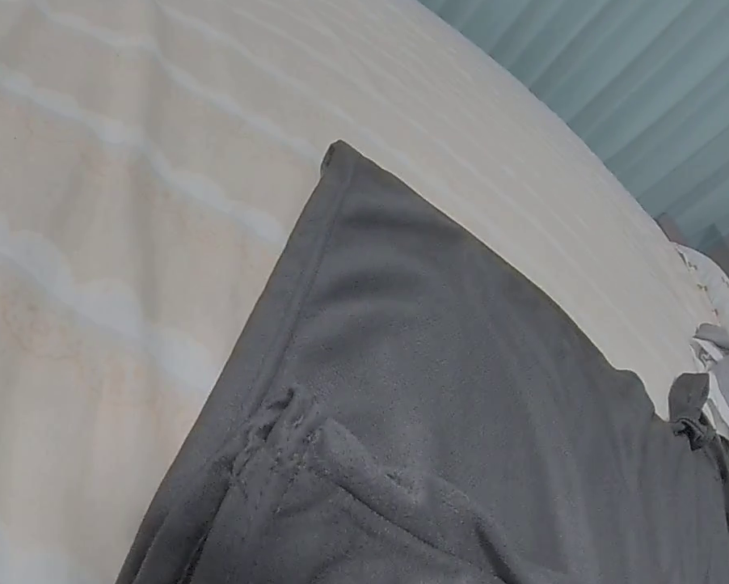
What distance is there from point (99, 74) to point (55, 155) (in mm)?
74

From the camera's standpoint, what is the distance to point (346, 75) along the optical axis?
1.154ft

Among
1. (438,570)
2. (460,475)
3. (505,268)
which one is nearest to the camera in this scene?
(438,570)

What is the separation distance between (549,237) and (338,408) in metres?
0.340

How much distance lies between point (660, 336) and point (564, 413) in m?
0.406

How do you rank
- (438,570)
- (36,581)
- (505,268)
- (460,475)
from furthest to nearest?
(505,268), (460,475), (438,570), (36,581)

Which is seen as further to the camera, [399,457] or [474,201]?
[474,201]

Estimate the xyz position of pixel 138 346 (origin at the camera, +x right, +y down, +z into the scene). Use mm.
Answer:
(-68, 14, 114)

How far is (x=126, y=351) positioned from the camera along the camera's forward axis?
0.111 m

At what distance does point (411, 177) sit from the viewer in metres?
0.294

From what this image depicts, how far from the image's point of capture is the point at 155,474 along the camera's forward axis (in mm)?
95

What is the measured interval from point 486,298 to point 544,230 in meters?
0.210

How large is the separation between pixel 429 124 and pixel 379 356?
290 mm

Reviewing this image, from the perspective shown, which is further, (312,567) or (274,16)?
(274,16)

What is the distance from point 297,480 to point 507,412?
0.386ft

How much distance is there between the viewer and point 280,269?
164 millimetres

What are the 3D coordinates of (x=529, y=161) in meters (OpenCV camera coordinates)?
(0.213, -0.172, 0.545)

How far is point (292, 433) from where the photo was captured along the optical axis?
124mm

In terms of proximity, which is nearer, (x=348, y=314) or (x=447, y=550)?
(x=447, y=550)

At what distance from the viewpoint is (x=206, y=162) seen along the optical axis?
18.4 centimetres

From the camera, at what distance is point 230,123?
0.214 m

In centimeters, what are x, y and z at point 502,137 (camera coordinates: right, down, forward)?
(17.4, -19.5, 53.1)

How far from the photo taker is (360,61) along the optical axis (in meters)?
0.403
